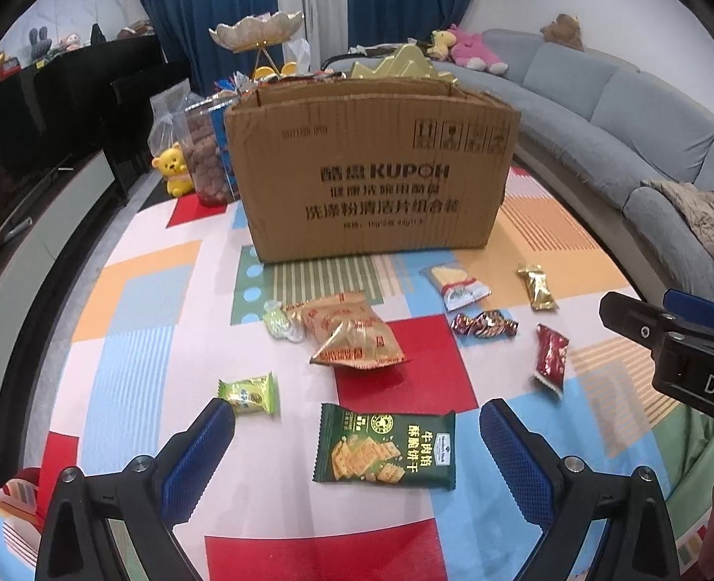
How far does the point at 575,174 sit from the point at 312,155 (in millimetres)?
1004

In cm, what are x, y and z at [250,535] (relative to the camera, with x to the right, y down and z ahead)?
(-6.7, 15.0, 13.1)

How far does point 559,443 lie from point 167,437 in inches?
11.53

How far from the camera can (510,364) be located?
0.209 meters

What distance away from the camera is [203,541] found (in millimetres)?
124

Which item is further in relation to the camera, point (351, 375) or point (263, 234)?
point (263, 234)

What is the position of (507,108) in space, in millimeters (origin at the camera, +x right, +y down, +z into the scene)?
(117, -147, 184)

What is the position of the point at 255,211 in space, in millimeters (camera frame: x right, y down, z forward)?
(-84, -67, 234)

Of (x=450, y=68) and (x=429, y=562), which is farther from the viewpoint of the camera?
(x=450, y=68)

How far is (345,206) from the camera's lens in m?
0.243

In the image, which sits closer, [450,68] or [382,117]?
[382,117]

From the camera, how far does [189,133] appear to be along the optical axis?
0.294m

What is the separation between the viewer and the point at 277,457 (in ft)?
0.554

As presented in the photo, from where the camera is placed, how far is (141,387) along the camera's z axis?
19.9 centimetres

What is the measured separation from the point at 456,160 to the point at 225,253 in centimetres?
24.8

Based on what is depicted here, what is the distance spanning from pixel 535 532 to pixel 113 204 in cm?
201.9

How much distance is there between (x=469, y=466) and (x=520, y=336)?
0.393 ft

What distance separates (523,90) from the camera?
1280 mm

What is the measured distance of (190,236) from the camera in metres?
0.334

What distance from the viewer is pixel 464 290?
0.805ft

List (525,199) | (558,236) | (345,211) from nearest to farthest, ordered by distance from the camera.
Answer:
(345,211)
(558,236)
(525,199)

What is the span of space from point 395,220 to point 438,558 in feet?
0.851

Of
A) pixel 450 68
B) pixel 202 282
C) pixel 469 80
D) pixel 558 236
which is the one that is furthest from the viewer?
pixel 450 68
